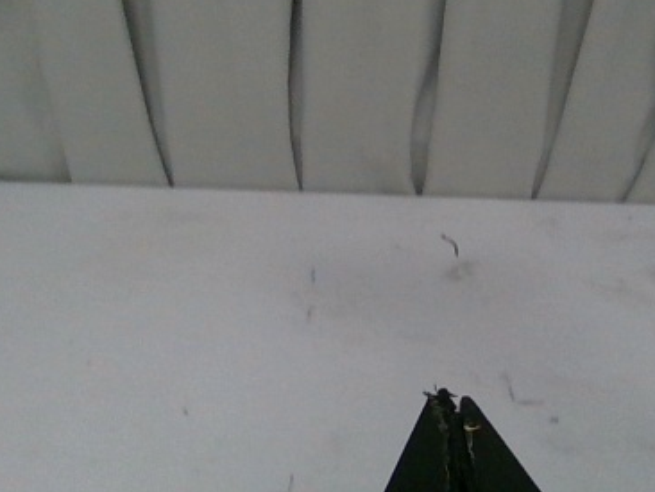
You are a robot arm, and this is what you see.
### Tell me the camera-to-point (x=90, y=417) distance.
about 44.5 cm

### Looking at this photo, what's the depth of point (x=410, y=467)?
about 8.1 cm

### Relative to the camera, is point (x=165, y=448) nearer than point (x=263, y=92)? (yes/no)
yes

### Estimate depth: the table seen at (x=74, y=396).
about 46.3 cm

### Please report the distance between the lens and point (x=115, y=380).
about 47.5 cm

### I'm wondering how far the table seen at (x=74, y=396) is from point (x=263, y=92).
about 29.4 cm

